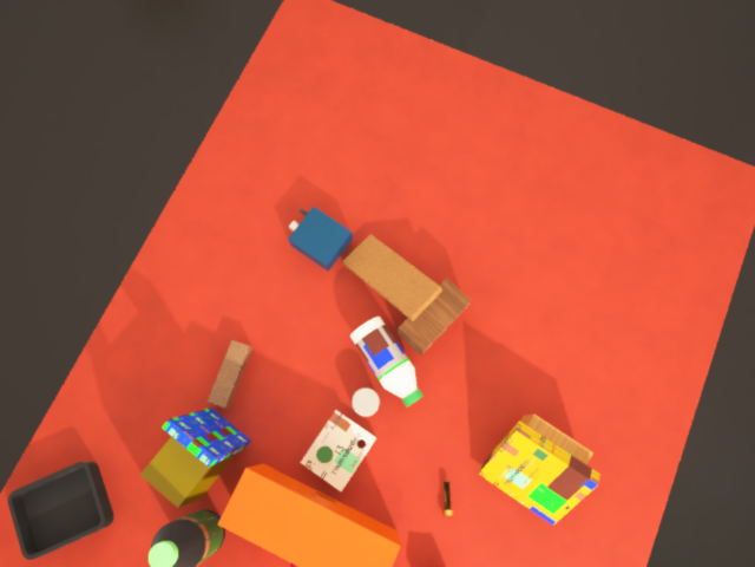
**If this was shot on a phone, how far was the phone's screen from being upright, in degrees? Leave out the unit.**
76

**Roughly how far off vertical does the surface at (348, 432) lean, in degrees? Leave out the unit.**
90

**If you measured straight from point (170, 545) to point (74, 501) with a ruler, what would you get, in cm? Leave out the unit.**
26

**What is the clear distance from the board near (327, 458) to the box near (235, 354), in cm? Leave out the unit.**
14

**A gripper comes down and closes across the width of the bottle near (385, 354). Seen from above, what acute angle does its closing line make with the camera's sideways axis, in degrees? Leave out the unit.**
34

